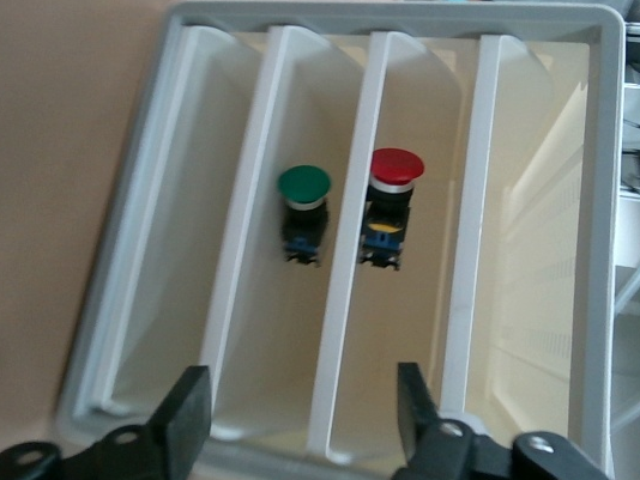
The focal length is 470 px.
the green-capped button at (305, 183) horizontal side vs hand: Left
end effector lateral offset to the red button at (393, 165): Right: 4.8 centimeters
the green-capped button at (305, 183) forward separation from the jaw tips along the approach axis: 17.8 centimeters
